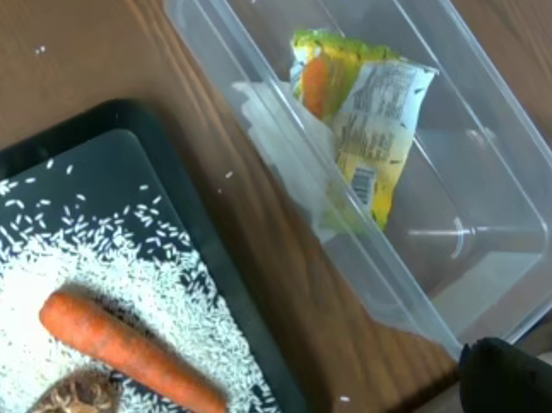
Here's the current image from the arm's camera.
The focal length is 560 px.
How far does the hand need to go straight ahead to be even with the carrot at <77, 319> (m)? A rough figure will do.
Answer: 0.19 m.
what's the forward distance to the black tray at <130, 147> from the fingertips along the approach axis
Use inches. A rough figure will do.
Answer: 11 in.
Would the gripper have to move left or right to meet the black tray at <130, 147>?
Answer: Left.
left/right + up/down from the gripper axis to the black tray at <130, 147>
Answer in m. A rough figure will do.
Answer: 0.05 m to the left, then 0.08 m down.
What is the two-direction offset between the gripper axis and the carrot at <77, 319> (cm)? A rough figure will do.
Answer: 7 cm to the left, then 15 cm down.
